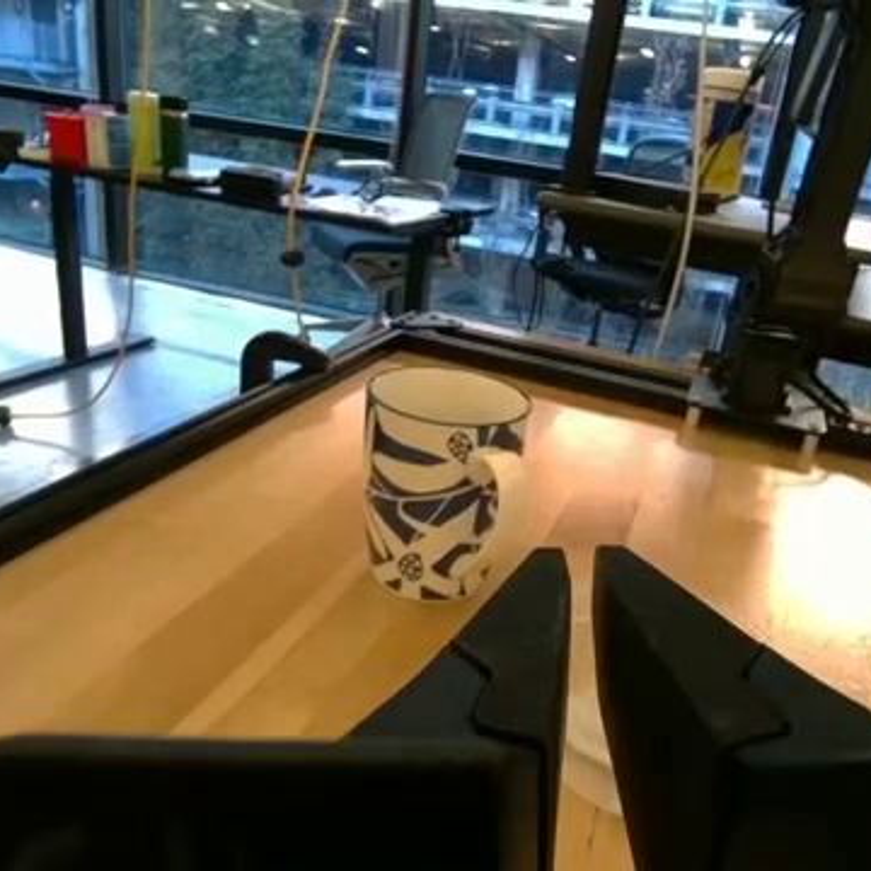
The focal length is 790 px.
1. Estimate the actual length of the cup seen at column 434, row 555. (Unit: mm)
124 millimetres
2. Could you tell me whether the cup seen at column 434, row 555 would fit into a gap 35 millimetres wide? (yes/no)
no
3. Range to the cup seen at column 434, row 555 (mm)?
401 millimetres
